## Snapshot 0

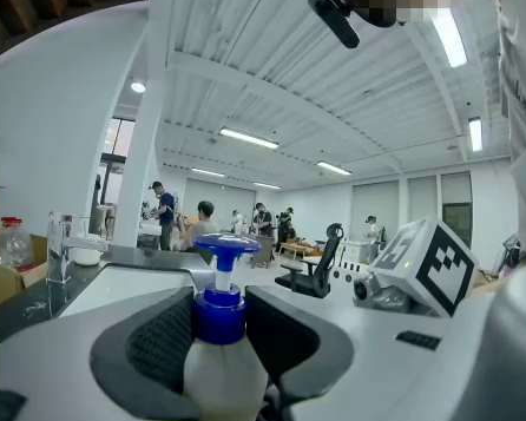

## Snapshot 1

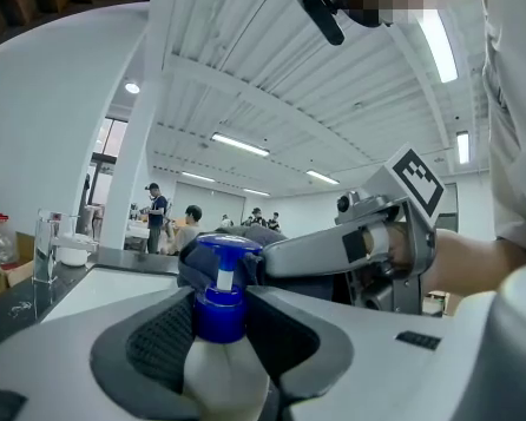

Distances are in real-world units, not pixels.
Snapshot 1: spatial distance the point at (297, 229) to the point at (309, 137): 2.58 meters
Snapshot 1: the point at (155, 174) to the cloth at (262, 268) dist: 4.83 meters
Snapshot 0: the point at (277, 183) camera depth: 4.97 meters
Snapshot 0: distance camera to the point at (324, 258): 1.94 meters
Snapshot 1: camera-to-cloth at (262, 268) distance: 0.12 meters
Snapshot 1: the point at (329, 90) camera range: 2.10 meters
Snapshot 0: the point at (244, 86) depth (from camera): 1.95 meters
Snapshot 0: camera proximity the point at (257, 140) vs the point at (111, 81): the point at (111, 81)
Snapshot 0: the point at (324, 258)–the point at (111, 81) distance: 2.48 meters
